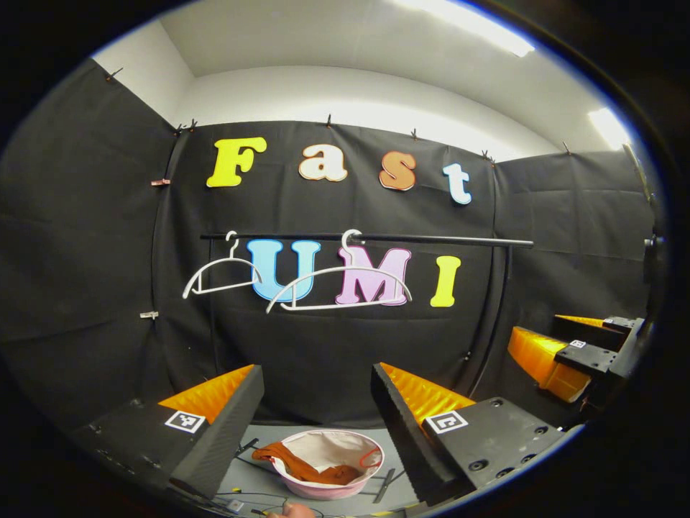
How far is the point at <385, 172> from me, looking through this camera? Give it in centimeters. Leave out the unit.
110.8
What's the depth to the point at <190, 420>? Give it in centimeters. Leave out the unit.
5.2
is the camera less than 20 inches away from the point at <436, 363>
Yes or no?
no
